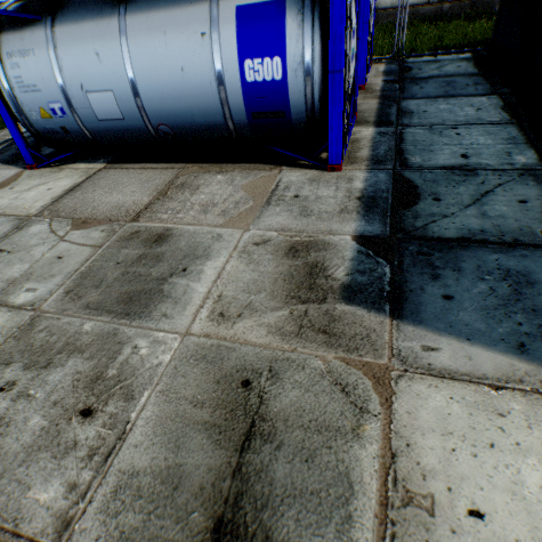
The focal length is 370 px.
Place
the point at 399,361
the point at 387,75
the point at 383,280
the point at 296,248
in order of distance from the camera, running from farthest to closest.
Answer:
1. the point at 387,75
2. the point at 296,248
3. the point at 383,280
4. the point at 399,361

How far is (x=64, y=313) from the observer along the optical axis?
4065mm

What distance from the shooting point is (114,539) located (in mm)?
2276

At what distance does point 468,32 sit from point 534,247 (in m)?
12.8

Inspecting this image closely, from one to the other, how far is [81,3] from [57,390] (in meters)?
6.41

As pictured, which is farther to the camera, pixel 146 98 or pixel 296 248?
pixel 146 98

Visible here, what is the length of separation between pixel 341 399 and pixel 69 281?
3.65 m

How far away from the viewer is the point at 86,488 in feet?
8.31

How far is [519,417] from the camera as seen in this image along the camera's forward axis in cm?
272

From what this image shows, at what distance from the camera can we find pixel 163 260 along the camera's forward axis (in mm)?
4698

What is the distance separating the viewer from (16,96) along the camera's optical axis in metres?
6.96

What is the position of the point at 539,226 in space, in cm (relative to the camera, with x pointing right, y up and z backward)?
(315, 52, -450)

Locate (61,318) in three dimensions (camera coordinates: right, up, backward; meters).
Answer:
(-2.38, -0.55, -3.99)

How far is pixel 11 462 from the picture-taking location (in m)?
2.72

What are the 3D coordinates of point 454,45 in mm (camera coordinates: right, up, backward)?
(6032, 7440, -12588)

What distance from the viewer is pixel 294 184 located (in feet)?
19.9

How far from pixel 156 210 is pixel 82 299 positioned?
6.93ft

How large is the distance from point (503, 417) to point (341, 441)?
1185mm

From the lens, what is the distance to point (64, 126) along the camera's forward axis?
23.6 feet

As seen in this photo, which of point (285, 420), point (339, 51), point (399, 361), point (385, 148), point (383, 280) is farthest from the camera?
point (385, 148)

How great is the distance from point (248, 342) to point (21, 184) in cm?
684

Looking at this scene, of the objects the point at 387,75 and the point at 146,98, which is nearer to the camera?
the point at 146,98

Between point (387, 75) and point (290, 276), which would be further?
point (387, 75)
